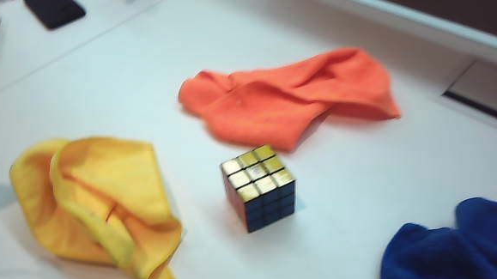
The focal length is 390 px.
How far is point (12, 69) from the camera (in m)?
0.66
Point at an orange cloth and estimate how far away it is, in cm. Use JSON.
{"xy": [255, 107], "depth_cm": 51.1}
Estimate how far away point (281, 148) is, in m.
0.47
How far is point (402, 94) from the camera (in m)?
0.52
